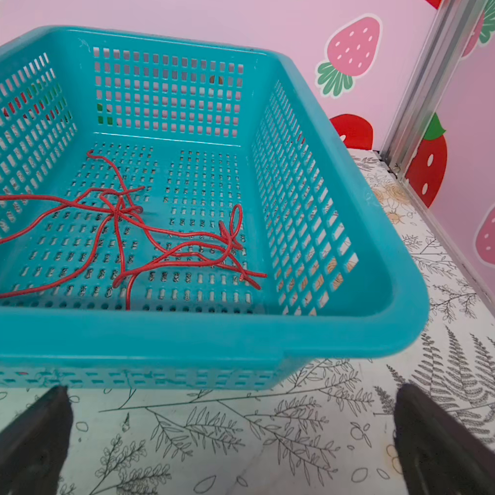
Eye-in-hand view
[INFO] left or right from the jaws to the blue basket at [74, 334]: left
[INFO] vertical TCP jog to the blue basket at [74, 334] in wrist frame: up by 14 mm
[INFO] end effector to the blue basket at [74, 334] axial: 12 mm
